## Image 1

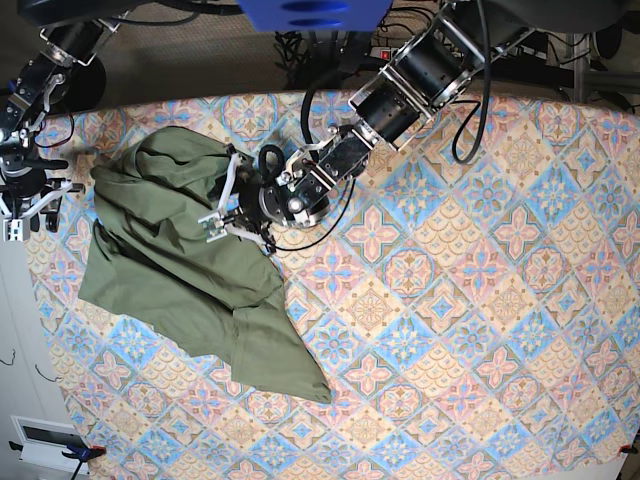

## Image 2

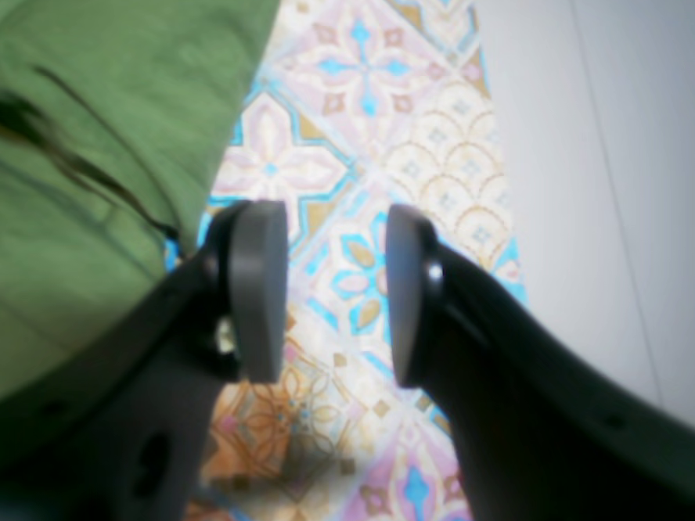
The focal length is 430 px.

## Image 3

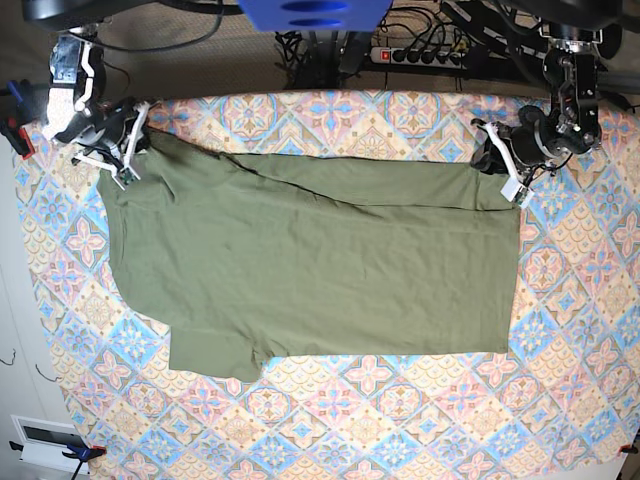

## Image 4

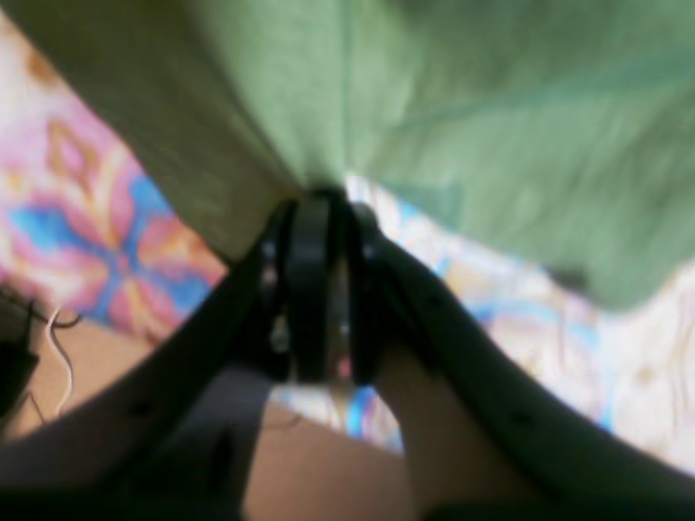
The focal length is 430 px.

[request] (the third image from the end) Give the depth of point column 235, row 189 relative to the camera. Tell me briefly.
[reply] Maybe 22.7 cm.
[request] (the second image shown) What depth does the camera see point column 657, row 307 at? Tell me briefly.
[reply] Looks like 28.4 cm.
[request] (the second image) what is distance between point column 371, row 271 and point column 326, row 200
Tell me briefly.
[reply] Looks like 4.7 cm.
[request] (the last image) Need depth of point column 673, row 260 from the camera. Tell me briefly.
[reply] 12.4 cm from the camera.
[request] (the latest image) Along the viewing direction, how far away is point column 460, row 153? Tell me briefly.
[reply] About 10.9 cm from the camera.
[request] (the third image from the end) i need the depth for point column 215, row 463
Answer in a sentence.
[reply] The camera is 20.1 cm from point column 215, row 463.
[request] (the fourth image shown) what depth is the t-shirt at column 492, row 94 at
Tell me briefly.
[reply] Maybe 10.4 cm.
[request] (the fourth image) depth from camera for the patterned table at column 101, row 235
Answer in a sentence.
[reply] The camera is 10.8 cm from the patterned table at column 101, row 235.
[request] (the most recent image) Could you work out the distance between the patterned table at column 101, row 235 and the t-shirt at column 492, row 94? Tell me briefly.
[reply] roughly 10.4 cm
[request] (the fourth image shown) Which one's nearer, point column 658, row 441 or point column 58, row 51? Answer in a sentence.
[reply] Point column 58, row 51 is nearer.
